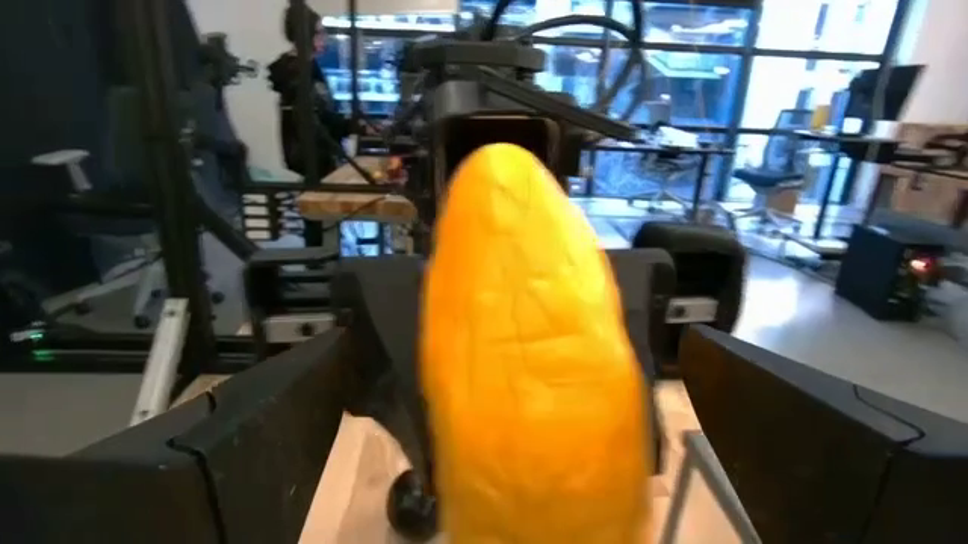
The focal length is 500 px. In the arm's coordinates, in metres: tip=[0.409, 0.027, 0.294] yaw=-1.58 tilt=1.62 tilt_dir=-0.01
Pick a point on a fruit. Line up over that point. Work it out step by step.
Fruit: at (530, 363)
Spot straight below the gripper: (529, 353)
Gap right in the image ≈ -0.001 m
Gap up in the image ≈ -0.014 m
Image right, in the arm's axes = (cos(yaw), sin(yaw)) = (cos(-1.58), sin(-1.58)) = (-0.009, -1.000)
Image up, in the arm's axes = (-sin(yaw), cos(yaw)) = (1.000, -0.009)
Move = gap right * image right + gap up * image up = -0.001 * (-0.009, -1.000) + (-0.014) * (1.000, -0.009) = (-0.014, 0.001) m
Goal = tip + move = (0.409, 0.027) + (-0.014, 0.001) = (0.395, 0.028) m
Distance to move = sqrt((-0.014)^2 + 0.001^2) = 0.014 m
Lined up already (within 0.02 m)? 0.014 < 0.02, so yes
